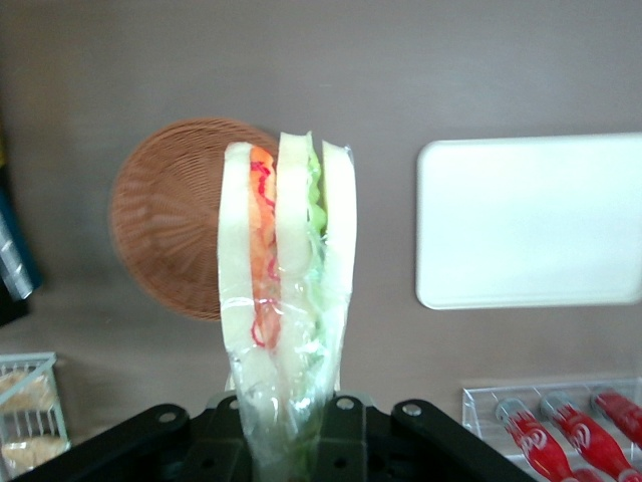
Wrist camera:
Would you say point 301,363 lies more than 220 mm from where the camera is? (yes/no) No.
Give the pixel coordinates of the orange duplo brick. Not in this picture.
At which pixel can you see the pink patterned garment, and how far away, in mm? No pink patterned garment in this image.
Do you have the sandwich in sight? (yes/no) Yes.
How much distance lies between point 475,282 and point 577,19, point to point in mm? 405
